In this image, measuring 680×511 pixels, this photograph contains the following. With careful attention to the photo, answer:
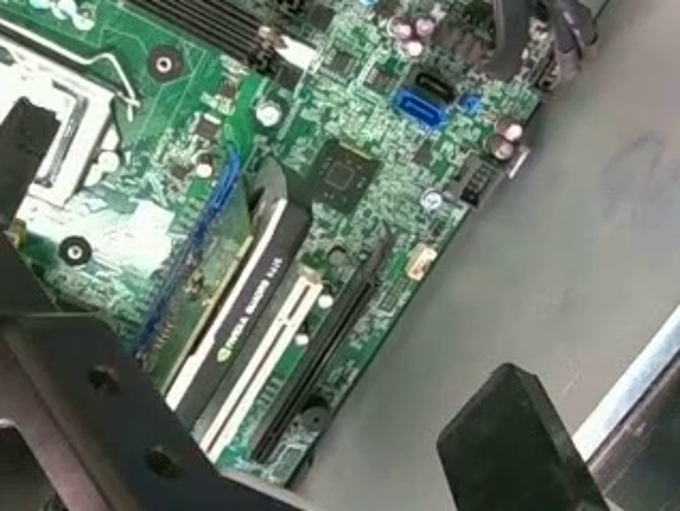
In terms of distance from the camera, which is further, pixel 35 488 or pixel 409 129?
pixel 409 129

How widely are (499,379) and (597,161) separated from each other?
127mm

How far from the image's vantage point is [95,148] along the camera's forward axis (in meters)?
0.285

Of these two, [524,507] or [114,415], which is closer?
[114,415]

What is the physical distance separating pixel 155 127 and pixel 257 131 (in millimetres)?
35

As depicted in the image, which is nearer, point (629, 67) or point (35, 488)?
point (35, 488)

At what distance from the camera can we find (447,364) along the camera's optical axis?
0.286 metres

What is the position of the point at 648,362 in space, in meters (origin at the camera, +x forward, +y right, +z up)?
(0.169, 0.058, -0.021)

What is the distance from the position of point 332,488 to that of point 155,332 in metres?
0.092

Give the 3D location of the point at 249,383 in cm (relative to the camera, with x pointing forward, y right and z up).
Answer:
(31.8, -3.5, -4.9)

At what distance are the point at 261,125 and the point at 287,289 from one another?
0.059 meters

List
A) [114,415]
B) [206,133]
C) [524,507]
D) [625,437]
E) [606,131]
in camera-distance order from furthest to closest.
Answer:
[206,133], [606,131], [625,437], [524,507], [114,415]

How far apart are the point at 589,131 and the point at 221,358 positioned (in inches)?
5.20

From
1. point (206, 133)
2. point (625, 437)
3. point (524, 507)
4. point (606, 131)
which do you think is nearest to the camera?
point (524, 507)

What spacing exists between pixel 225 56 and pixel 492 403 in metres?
0.173

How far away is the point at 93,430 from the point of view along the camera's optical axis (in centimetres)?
7.1

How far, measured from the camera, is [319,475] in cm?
33.6

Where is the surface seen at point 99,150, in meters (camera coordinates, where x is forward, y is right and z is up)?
(0.285, -0.083, 0.036)

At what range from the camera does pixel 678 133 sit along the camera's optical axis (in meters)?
0.236

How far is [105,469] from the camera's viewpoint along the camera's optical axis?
0.068 m

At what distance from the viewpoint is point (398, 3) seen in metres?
0.285

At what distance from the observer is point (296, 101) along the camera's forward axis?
0.960ft

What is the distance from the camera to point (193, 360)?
0.806ft
